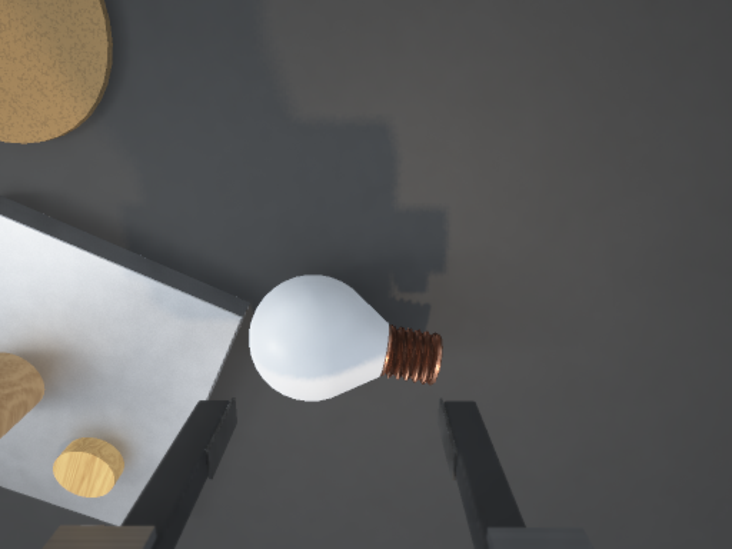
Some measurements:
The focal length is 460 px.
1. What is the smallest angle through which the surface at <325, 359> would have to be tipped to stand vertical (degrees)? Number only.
70
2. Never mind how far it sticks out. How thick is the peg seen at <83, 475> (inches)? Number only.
1.3
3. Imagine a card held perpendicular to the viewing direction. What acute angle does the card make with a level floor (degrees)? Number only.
22
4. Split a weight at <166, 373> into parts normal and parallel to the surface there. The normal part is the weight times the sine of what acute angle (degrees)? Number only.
90
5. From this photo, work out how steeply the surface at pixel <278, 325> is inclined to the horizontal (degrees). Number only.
45
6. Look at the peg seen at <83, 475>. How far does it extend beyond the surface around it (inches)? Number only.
0.4
